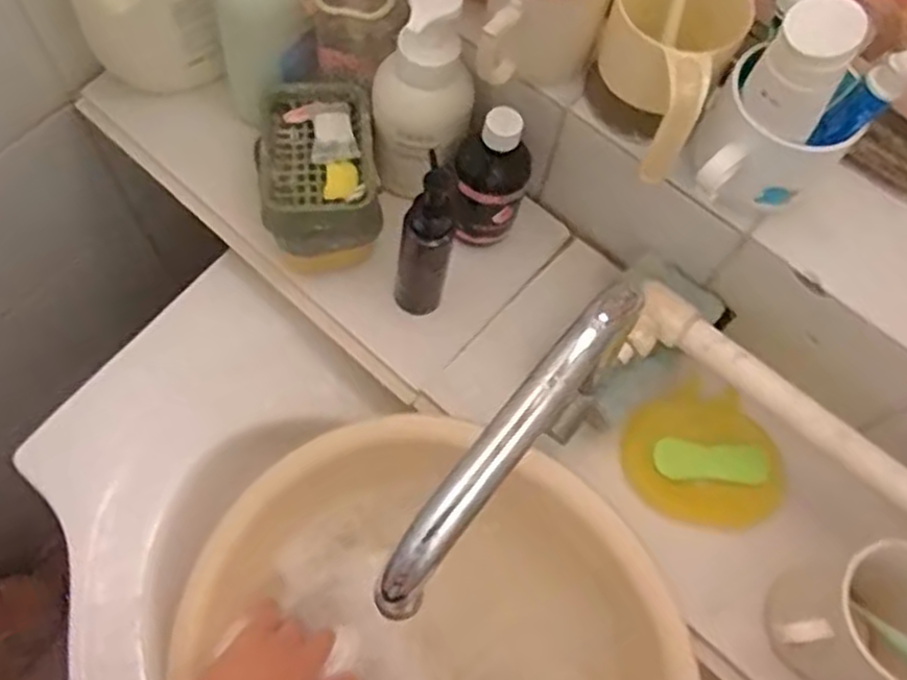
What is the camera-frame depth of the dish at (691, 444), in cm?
57.3
